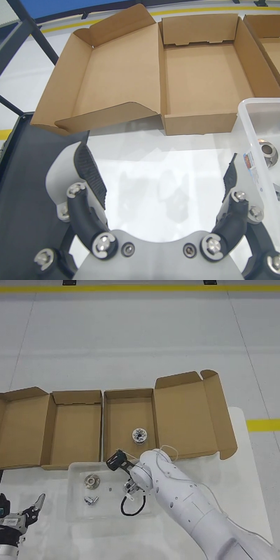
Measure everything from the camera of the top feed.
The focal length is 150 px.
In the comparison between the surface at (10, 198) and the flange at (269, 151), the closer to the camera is the flange at (269, 151).
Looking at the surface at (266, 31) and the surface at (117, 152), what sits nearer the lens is the surface at (117, 152).
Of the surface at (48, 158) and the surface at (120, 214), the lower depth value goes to the surface at (120, 214).
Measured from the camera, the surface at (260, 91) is 28.6 centimetres away.
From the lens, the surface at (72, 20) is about 158.3 centimetres away.
